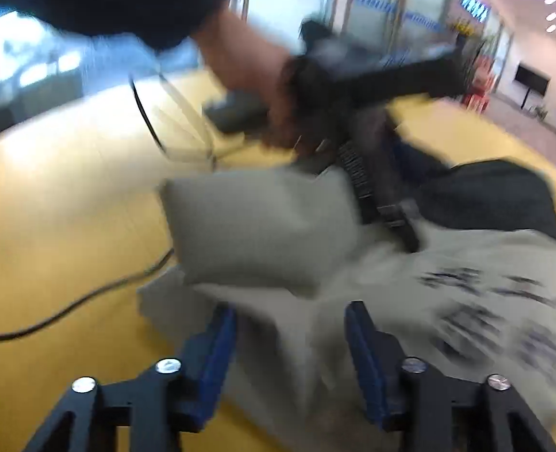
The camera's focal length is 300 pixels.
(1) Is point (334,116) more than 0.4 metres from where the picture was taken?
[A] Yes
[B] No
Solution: B
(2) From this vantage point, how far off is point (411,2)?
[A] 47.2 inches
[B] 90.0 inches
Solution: B
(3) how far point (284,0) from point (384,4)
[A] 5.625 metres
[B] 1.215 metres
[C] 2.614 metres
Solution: B
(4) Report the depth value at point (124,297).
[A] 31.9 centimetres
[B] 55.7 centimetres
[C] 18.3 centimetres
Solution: C
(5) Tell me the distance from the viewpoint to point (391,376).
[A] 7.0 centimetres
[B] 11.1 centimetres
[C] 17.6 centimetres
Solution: A
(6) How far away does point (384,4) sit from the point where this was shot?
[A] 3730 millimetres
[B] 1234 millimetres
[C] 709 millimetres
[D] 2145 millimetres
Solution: D
